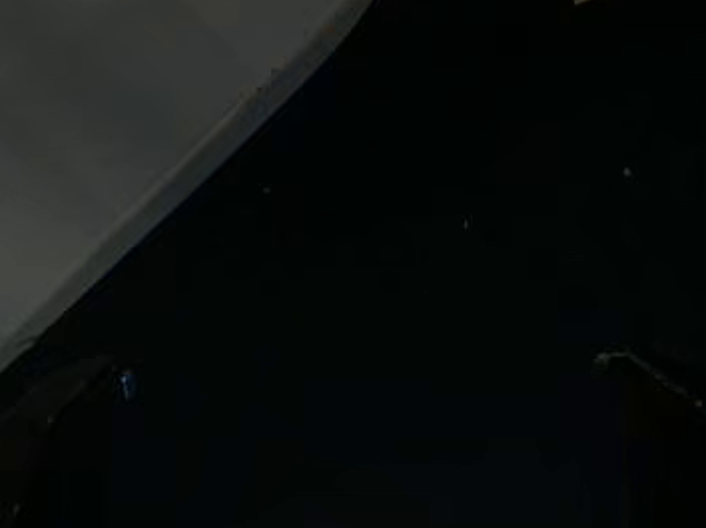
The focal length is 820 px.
The actual distance between the spot at pixel (82, 206) and the spot at pixel (104, 190) is close to 3 centimeters.
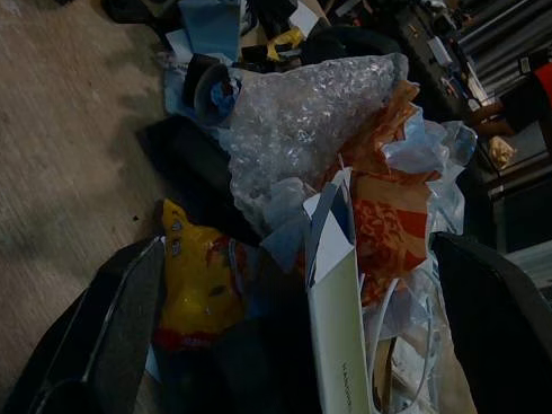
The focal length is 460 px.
The actual distance between the spot at pixel (496, 284) and the spot at pixel (199, 38) is close to 28 centimeters.
